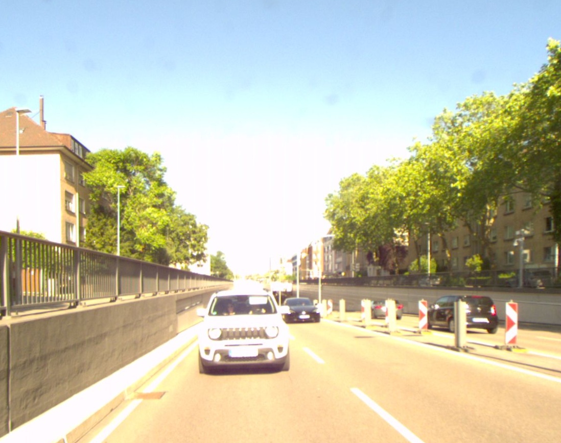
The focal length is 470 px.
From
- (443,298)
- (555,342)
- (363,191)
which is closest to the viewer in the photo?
(555,342)

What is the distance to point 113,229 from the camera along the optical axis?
147 ft

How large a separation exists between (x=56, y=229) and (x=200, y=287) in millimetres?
18811

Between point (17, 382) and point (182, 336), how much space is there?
12771 millimetres

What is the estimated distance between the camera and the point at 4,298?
16.7ft

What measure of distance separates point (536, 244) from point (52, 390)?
49.9 m

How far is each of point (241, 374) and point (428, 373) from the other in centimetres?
370

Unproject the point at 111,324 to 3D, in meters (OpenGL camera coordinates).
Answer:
(-3.12, -1.88, -8.06)

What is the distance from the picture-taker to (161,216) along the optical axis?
4557 centimetres

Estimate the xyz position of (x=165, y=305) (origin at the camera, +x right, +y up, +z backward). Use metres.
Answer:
(-3.58, -2.57, -13.70)

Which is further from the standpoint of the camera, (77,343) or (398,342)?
(398,342)

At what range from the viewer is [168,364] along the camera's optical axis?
35.0ft

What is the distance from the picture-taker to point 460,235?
208ft

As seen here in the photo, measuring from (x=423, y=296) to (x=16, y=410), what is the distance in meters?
36.5

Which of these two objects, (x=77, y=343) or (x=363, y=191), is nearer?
(x=77, y=343)

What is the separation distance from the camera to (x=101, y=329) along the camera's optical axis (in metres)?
7.55

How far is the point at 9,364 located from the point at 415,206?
169 ft

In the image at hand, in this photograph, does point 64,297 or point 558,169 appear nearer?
point 64,297

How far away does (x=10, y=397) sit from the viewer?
4381 mm

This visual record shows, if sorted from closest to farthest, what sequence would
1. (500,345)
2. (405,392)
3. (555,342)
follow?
(405,392) → (500,345) → (555,342)

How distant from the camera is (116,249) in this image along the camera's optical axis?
43819 mm

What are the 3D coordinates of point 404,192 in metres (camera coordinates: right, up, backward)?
(10.45, 2.24, -42.28)

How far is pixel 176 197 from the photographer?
4773 cm
